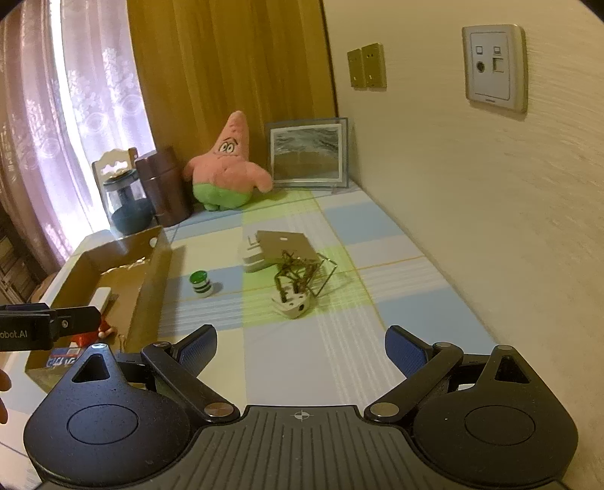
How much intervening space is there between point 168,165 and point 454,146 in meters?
0.615

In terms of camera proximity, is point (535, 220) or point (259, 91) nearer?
point (535, 220)

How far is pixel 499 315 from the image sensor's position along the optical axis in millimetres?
264

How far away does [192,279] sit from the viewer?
41.7 centimetres

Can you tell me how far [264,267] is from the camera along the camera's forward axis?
46.2 centimetres

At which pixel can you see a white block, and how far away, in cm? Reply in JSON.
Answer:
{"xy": [253, 258], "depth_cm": 45.2}

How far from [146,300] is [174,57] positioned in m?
0.606

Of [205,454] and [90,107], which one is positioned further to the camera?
[90,107]

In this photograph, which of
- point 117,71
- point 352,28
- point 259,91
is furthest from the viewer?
point 117,71

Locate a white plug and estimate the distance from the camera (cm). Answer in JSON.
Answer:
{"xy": [293, 303], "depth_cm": 36.0}

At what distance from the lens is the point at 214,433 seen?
0.048m

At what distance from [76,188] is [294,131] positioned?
1565mm

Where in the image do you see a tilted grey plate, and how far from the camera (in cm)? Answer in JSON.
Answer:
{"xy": [287, 243], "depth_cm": 47.4}

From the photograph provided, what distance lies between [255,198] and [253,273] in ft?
1.019

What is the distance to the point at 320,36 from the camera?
0.564 meters

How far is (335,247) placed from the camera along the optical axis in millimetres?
481

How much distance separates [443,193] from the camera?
0.340m

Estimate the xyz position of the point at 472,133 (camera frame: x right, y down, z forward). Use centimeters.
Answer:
(18.8, -14.0, 24.5)

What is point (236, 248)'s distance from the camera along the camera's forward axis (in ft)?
1.740

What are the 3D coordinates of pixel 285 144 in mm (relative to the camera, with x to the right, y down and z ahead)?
(-38, -294, 675)
